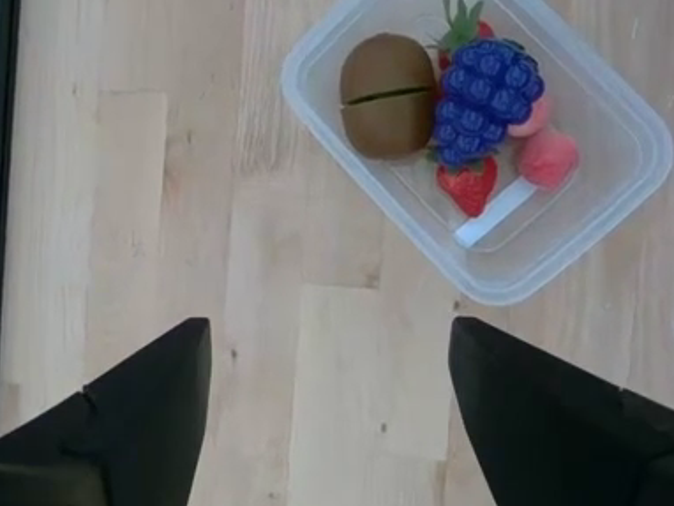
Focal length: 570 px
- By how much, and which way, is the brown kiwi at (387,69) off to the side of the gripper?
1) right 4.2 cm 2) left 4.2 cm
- 1
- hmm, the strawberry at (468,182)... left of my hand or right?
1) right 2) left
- 1
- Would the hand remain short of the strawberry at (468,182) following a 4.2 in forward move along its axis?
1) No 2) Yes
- 2
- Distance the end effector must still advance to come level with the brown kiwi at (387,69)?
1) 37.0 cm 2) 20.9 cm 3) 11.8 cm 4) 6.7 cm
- 2
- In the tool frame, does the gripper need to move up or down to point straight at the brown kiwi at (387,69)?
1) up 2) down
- 1
